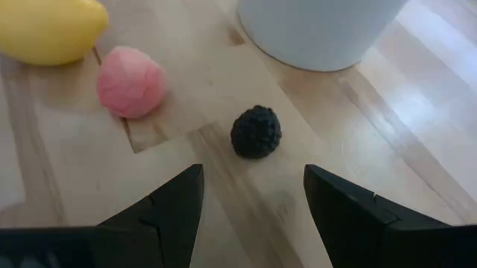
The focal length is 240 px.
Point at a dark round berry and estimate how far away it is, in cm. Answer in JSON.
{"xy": [256, 132], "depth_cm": 10.8}
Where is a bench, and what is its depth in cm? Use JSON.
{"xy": [417, 104], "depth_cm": 15.3}
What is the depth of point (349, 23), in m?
0.12
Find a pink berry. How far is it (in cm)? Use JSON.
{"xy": [131, 82], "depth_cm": 10.5}
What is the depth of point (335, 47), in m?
0.14
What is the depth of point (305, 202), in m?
0.11
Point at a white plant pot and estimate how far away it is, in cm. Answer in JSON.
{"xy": [320, 30], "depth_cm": 12.9}
